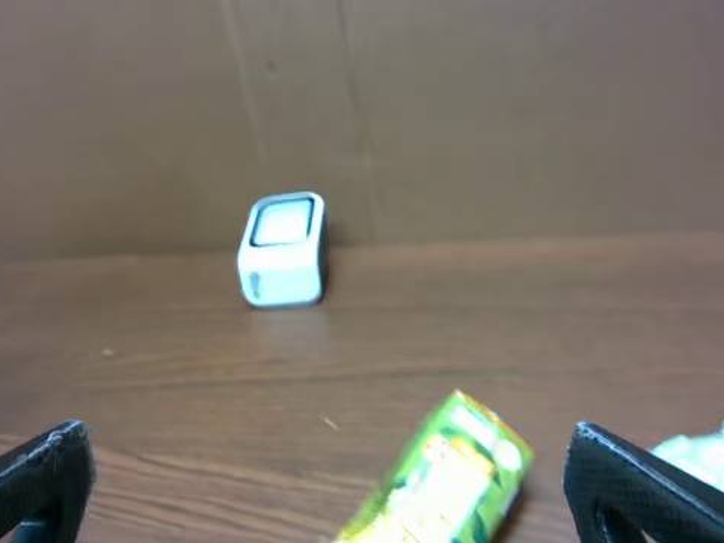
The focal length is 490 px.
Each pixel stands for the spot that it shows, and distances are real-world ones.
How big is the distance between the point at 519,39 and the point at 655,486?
0.54 meters

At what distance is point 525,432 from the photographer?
0.33m

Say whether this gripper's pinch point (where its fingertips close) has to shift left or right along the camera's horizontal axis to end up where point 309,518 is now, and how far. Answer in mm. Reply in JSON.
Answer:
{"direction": "left", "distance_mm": 24}

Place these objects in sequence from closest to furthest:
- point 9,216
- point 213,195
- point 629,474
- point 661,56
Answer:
1. point 629,474
2. point 661,56
3. point 213,195
4. point 9,216

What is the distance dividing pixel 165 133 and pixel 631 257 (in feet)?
1.97

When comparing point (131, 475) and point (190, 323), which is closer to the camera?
point (131, 475)

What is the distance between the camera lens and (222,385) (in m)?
0.42

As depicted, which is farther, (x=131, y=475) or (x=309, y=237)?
(x=309, y=237)

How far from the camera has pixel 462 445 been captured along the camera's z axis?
0.27 meters

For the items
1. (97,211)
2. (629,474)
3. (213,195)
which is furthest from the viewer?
(97,211)

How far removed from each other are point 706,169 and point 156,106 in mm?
664

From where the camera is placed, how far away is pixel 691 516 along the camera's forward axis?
2.61 inches

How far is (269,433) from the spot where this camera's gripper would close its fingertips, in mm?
287

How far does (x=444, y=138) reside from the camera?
581mm

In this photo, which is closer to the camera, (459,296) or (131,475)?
(131,475)

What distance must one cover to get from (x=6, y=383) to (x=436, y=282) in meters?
0.46

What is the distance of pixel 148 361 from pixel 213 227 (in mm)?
291

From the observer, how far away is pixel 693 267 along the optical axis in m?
0.48

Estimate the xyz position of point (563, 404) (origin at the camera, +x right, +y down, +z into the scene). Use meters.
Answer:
(0.139, 0.092, 0.349)

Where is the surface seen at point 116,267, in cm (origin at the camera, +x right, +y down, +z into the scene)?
(-37.3, -0.6, 71.7)

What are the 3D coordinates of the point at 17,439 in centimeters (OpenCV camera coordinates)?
(-29.1, 14.2, 39.0)

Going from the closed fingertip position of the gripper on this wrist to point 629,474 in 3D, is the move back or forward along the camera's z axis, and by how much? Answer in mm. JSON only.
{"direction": "back", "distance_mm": 17}

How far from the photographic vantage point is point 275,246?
0.52 meters

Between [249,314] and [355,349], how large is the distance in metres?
0.15

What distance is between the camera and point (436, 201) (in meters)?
0.62

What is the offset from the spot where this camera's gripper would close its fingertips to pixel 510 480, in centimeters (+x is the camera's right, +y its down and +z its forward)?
(8.6, 7.7, 17.1)

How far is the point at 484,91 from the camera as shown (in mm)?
548
